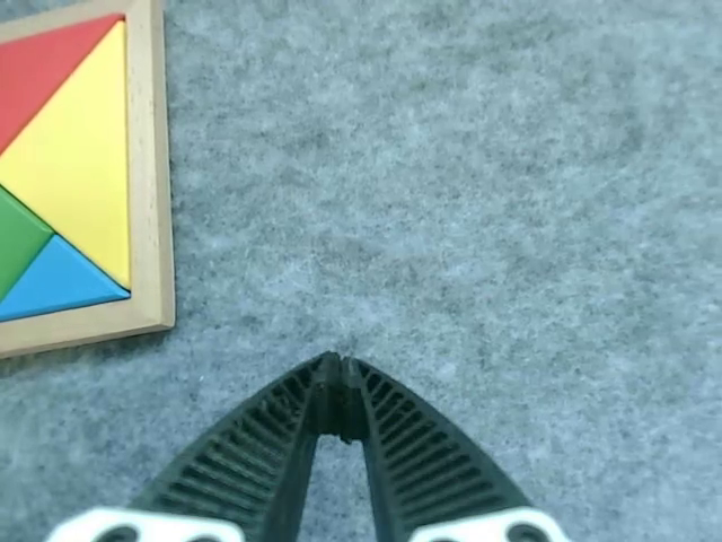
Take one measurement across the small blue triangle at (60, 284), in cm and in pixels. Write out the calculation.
Actual size ≈ 2.4 cm
Endpoints: (51, 237), (65, 310)
Apparent size = √((65 − 51)² + (310 − 237)²) = 74 px
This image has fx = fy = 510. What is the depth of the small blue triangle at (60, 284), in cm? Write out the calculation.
Distance = focal length × actual size / apparent size = 510 × 2.4 / 74 = 16.5 cm
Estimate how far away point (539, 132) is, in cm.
15.2
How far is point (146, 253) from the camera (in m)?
0.153
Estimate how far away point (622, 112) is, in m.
0.150
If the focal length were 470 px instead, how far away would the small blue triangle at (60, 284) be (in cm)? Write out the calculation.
Distance = focal length × actual size / apparent size = 470 × 2.4 / 74 = 15.2 cm
